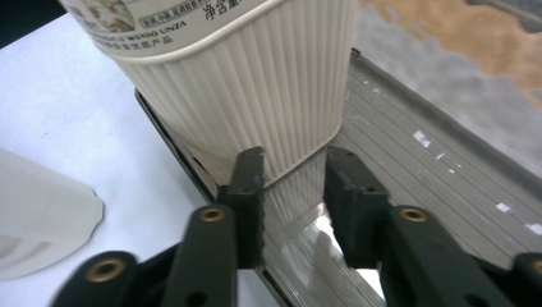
The photo places the cream ribbed pump bottle at (256, 82) at a depth of 0.10 m.
The photo places the metal tray at (433, 166) at a depth of 0.17 m.
The photo places pixel (201, 134) at a depth of 0.11 m.
The photo places the white bottle at (38, 216) at a depth of 0.15 m.
The photo places pixel (134, 120) at a depth of 0.22 m.
